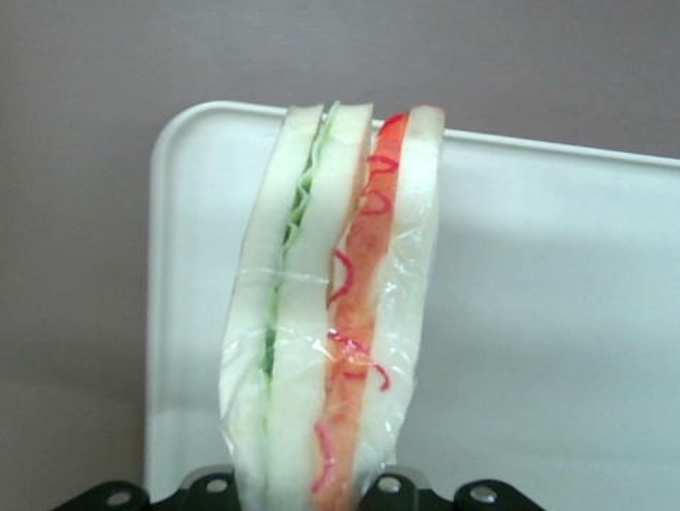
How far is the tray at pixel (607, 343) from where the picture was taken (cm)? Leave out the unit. 29
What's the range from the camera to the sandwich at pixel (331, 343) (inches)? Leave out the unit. 5
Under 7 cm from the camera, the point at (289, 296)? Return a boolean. false
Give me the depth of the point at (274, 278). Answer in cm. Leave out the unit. 14
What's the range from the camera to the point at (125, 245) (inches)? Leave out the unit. 11
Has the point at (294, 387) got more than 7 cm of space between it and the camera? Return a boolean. true
